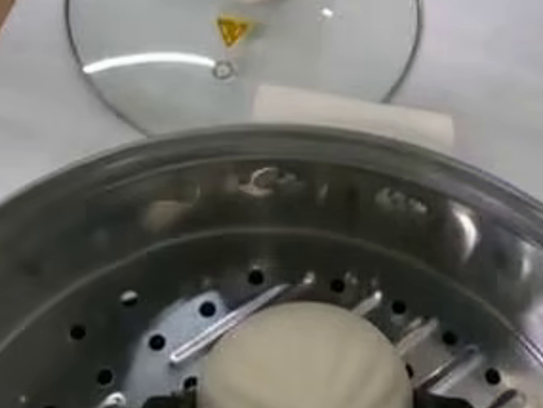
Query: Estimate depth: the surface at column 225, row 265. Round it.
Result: About 27 cm from the camera.
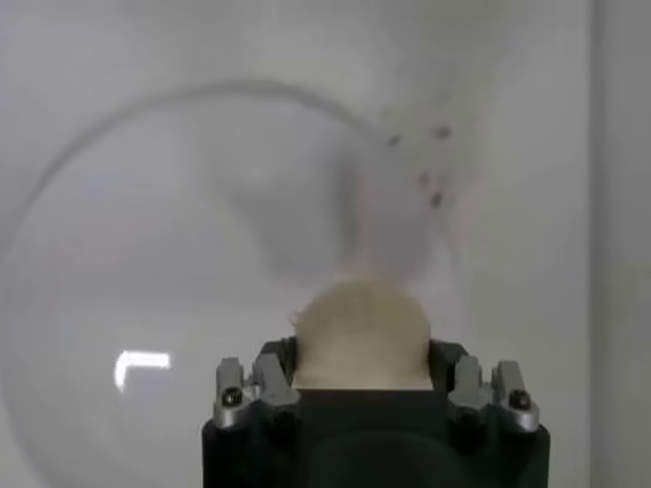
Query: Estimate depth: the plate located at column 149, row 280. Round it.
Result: About 28 cm from the camera.
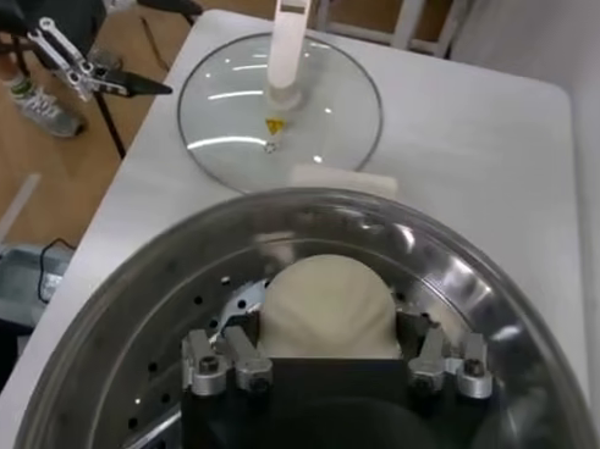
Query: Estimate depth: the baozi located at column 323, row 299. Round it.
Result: About 23 cm from the camera.
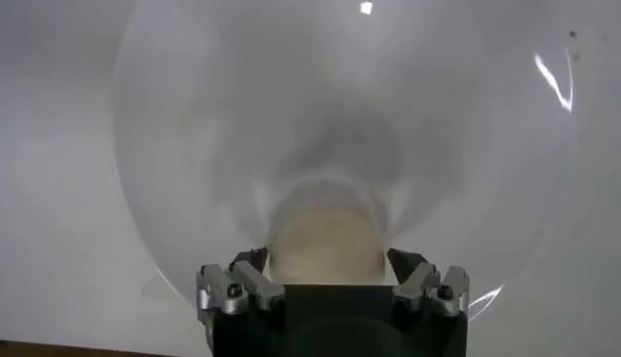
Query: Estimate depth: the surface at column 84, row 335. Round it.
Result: About 23 cm from the camera.
